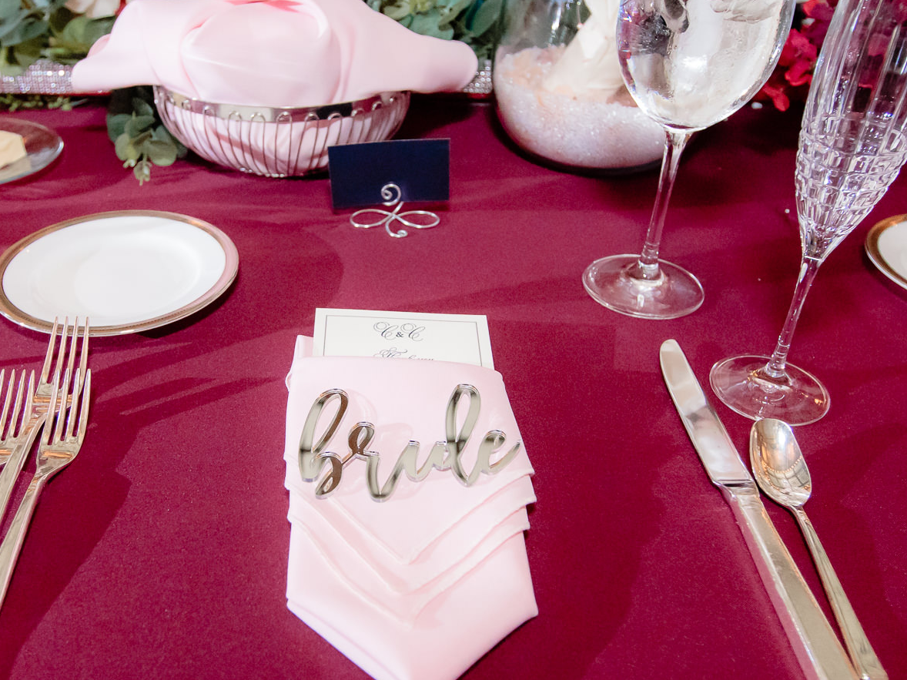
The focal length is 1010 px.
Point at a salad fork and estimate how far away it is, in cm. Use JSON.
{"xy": [7, 558], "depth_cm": 41.4}
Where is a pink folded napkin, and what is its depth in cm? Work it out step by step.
Position in the image: (272, 48)
Endpoints: (95, 41), (473, 54)
Apparent span = √((473 − 95)² + (54 − 41)²) = 378 px
Physical span ≈ 25.0 cm
Distance = focal length × physical span ÷ apparent span = 1010 × 25.0 ÷ 378 = 66.8 cm
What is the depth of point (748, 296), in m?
0.615
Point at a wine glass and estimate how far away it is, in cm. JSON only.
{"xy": [855, 142], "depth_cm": 48.3}
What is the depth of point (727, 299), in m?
0.612
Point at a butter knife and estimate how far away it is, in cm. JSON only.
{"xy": [759, 532], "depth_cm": 43.6}
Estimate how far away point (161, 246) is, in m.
0.625
